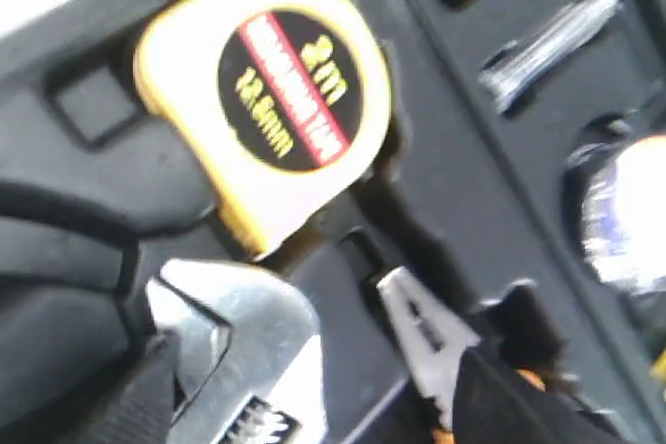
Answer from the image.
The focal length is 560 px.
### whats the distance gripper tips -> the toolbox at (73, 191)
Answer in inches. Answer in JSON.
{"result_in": 2.7}

